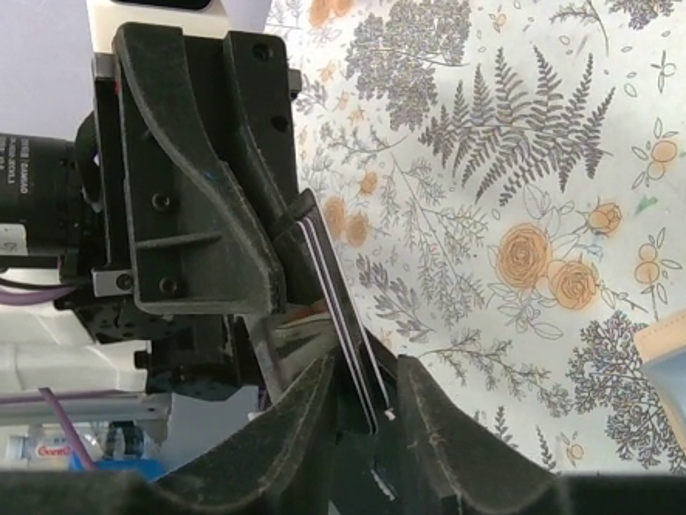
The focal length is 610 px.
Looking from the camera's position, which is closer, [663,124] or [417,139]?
[663,124]

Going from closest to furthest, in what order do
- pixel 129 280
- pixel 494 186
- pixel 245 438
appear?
pixel 245 438 → pixel 129 280 → pixel 494 186

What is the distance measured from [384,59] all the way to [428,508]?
474 mm

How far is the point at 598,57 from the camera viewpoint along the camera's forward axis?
336 millimetres

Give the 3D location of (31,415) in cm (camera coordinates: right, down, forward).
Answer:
(-37.2, 18.9, 72.9)

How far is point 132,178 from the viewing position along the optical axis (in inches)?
8.31

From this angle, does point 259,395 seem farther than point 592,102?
Yes

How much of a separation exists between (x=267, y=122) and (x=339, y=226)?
12.45 inches

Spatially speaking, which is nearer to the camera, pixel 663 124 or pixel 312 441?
pixel 312 441

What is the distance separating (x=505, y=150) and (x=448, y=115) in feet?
0.214

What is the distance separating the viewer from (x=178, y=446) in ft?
2.588

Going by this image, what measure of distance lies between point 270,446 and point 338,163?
47.1cm

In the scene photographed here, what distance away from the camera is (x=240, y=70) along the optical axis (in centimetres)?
22.4

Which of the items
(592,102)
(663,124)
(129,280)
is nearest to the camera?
(129,280)

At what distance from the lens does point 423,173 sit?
0.447m

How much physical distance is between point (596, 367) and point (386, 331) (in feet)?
0.590

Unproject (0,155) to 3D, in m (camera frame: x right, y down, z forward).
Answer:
(-0.153, -0.045, 0.280)

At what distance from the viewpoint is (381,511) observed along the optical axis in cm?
43.9

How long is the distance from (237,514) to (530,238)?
0.339 meters

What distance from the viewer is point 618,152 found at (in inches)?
12.55

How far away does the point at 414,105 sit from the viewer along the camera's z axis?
0.466 m

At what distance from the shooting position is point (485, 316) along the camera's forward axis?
38.1 centimetres

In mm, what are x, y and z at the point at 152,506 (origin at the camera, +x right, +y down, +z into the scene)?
(-12, 15, 37)
